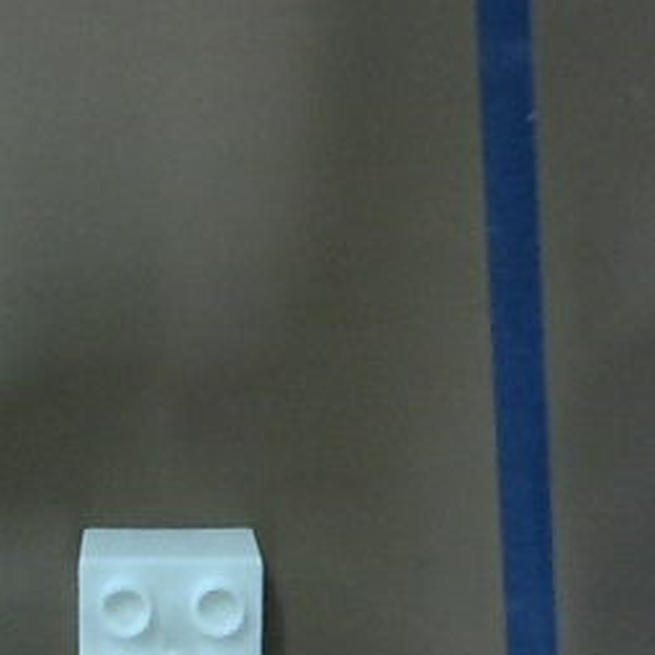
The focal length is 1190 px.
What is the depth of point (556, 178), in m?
0.217
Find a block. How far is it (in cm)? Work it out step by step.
Pixel: (170, 597)
Opposite edges: (80, 633), (260, 633)
Size in the image = 260 - 80 = 180 px
Physical size: about 3.1 cm
Distance from the camera = focal length * physical size / size in the image = 1190 * 3.1 / 180 = 20.5 cm
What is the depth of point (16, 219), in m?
0.213
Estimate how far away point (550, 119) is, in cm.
21.5
